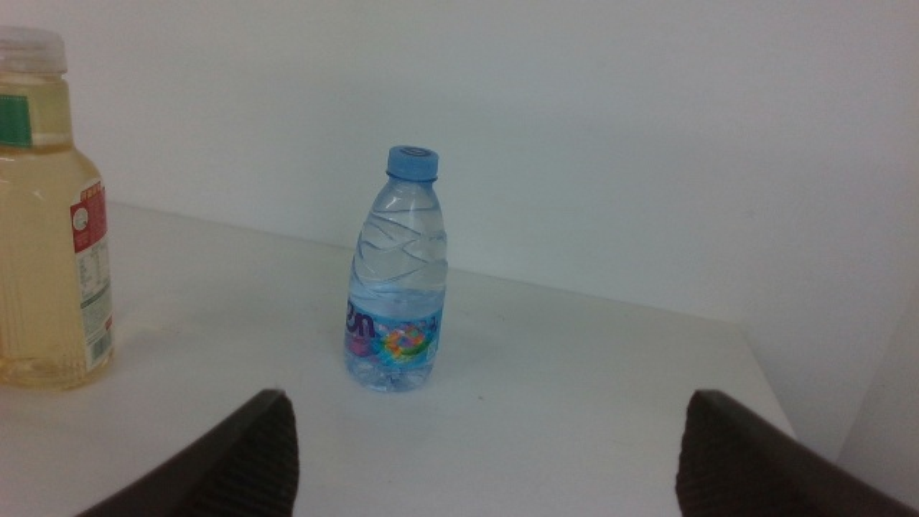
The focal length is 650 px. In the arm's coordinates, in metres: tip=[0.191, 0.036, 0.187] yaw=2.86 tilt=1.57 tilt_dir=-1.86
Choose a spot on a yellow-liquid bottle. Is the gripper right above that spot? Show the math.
Yellow-liquid bottle: at (50, 244)
Where the gripper would land: below the picture
Error right in the picture ≈ -0.225 m
Error up in the picture ≈ 0.245 m
Picture right, in the arm's axes = (cos(yaw), sin(yaw)) = (cos(2.86), sin(2.86)) = (-0.961, 0.278)
Picture up, in the arm's axes = (-sin(yaw), cos(yaw)) = (-0.278, -0.961)
Move = error right × picture right + error up × picture up = -0.225 × (-0.961, 0.278) + 0.245 × (-0.278, -0.961) = (0.148, -0.298) m
Target = tip + move = (0.191, 0.036) + (0.148, -0.298) = (0.339, -0.262) m
Length of the move = √(0.148² + (-0.298)²) = 0.333 m
Lined up (within 0.02 m)? 0.333 ≥ 0.02, so no
